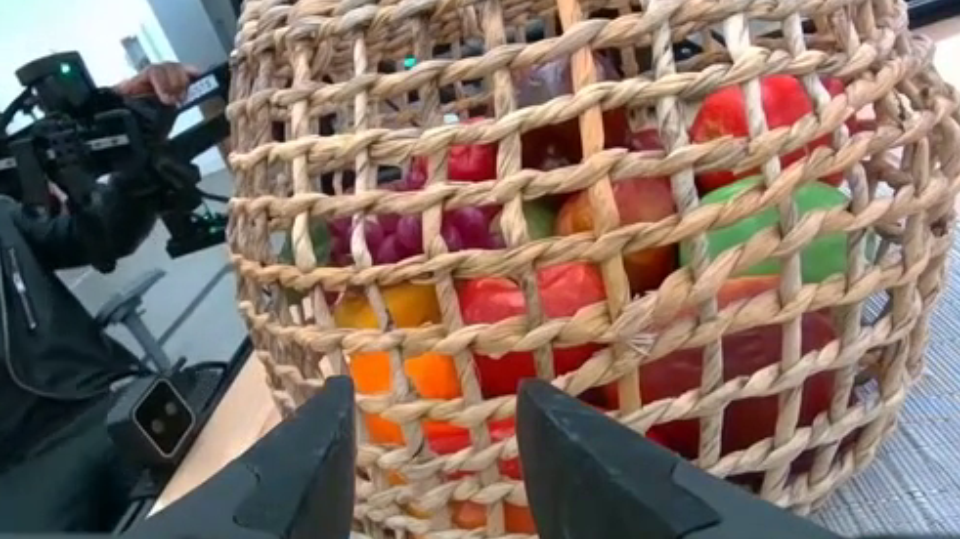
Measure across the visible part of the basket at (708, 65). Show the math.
Actual span ≈ 24.9 cm
Edge pixels: (235, 267), (945, 267)
Span in the image = 945 - 235 = 710 px
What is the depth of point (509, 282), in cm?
19.0
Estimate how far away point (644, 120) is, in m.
0.174
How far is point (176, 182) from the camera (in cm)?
83.3
